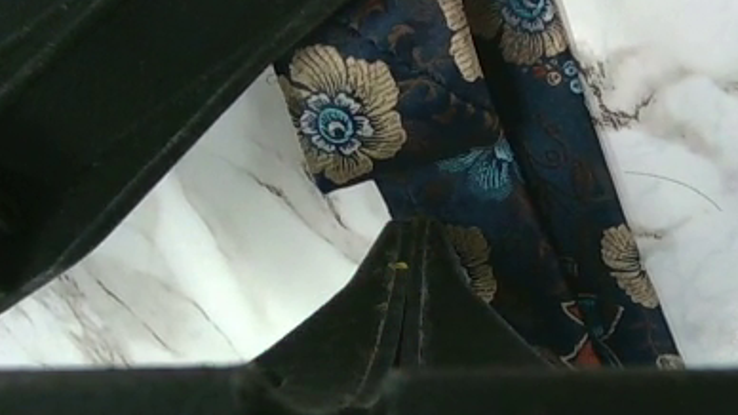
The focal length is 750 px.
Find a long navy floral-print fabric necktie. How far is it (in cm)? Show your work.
Location: (434, 92)
Endpoints: (299, 136), (567, 44)
Apparent size = √((567 − 299)² + (136 − 44)²) = 283 px
Physical size ≈ 5.1 cm
Depth = focal length × physical size / apparent size = 750 × 5.1 / 283 = 13.5 cm
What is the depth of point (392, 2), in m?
0.12
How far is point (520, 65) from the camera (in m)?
0.14
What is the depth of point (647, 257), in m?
0.15
